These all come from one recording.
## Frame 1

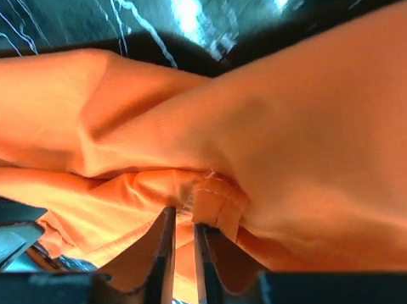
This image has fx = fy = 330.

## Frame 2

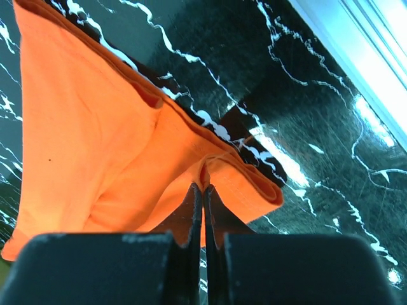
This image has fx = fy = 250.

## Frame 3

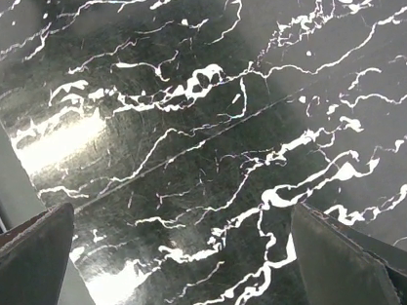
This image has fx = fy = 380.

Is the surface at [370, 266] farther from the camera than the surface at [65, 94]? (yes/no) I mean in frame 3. No.
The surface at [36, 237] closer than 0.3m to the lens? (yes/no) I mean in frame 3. Yes.
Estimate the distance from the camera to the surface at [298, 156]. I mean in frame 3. The surface at [298, 156] sits about 0.362m away.
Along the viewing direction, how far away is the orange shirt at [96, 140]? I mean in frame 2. Around 0.223m.
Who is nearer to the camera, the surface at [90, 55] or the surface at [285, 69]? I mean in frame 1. The surface at [285, 69] is closer to the camera.
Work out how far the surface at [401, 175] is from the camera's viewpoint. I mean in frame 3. 0.371m from the camera.
